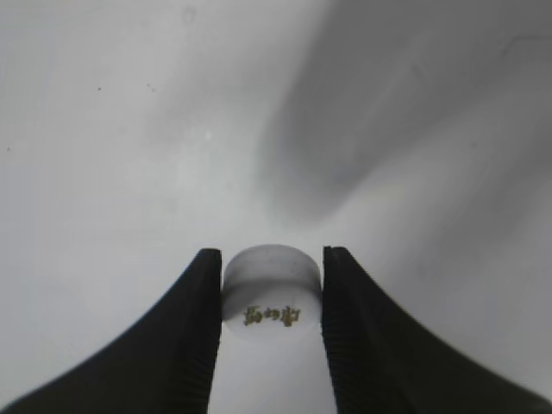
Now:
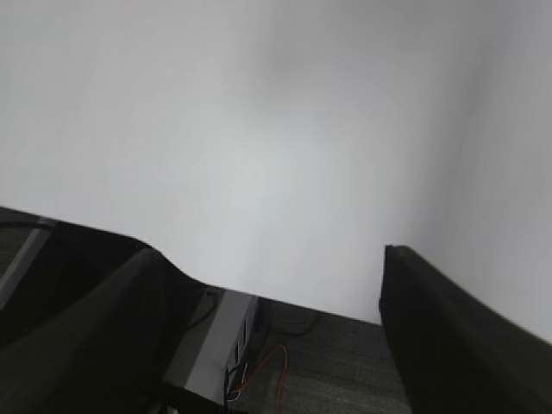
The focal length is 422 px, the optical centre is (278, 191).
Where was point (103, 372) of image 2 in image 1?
on the gripper
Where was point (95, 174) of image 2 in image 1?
out of view
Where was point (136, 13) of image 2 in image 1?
[7, 218]
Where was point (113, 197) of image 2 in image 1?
out of view
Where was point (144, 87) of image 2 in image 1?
[5, 292]
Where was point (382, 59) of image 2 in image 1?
[318, 363]
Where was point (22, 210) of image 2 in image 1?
out of view
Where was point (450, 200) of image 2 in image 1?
out of view
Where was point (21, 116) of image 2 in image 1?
out of view
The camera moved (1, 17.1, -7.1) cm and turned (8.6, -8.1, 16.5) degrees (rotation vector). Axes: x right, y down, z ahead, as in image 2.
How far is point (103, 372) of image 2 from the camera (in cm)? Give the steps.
Same point in image 1: it moves with the camera, so can't triangulate
Depth by eye ≈ 8.2 cm
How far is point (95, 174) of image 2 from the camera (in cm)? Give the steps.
Same point in image 1: out of view, so can't triangulate
Depth by eye ≈ 29.6 cm
